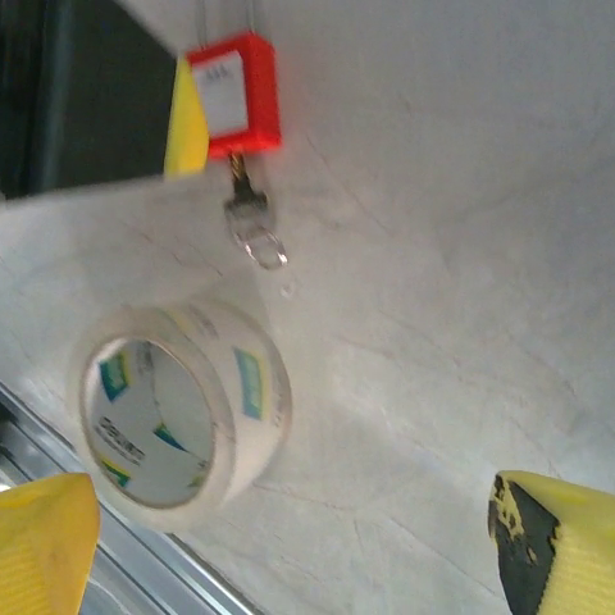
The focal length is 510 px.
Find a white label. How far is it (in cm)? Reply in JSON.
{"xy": [219, 77], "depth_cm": 21.6}
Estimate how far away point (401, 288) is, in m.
0.209
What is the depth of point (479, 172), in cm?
18.9
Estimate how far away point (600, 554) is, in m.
0.062
